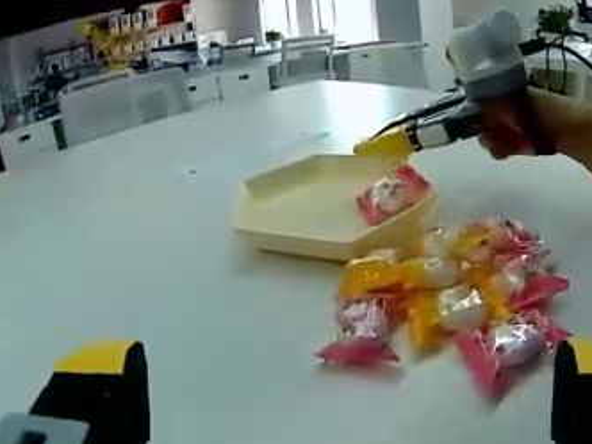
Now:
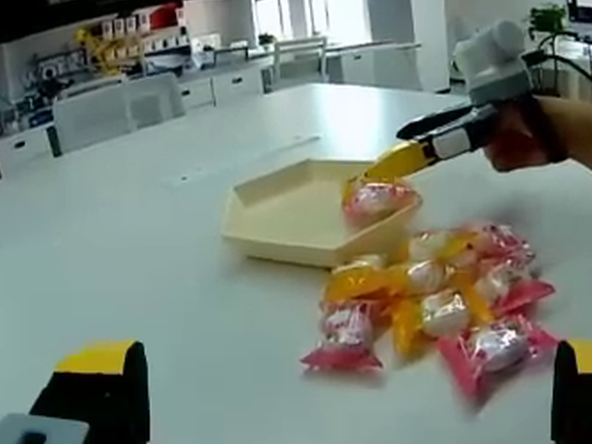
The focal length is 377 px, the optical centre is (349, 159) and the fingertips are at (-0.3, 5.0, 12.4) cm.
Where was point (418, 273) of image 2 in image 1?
[433, 268]
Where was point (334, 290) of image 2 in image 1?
[349, 283]
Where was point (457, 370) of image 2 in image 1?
[475, 364]
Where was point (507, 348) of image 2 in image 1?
[524, 343]
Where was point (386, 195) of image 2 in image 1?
[399, 190]
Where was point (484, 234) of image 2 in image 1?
[499, 229]
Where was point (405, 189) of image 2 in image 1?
[419, 185]
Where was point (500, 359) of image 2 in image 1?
[517, 354]
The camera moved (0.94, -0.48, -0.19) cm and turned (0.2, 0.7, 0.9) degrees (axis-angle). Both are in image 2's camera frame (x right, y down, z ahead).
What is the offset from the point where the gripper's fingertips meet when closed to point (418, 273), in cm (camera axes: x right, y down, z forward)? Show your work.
Same point in image 1: (433, 268)
Lens distortion: too large to triangulate
Estimated depth ≈ 26.5 cm
Right of the camera ≈ 5.0 cm
Down from the camera ≈ 8.4 cm
From the fingertips = (right, down, depth) − fingertips = (5.0, 8.4, 26.5) − (-0.3, 5.0, 12.4) = (5.3, 3.4, 14.1) cm
Between the fingers? no
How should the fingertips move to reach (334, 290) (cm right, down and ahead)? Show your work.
Same point in image 1: (349, 283)
Lens distortion: too large to triangulate
Estimated depth ≈ 26.7 cm
Right of the camera ≈ -1.1 cm
Down from the camera ≈ 9.7 cm
From the fingertips = (right, down, depth) − fingertips = (-1.1, 9.7, 26.7) − (-0.3, 5.0, 12.4) = (-0.8, 4.7, 14.3) cm
Between the fingers? no
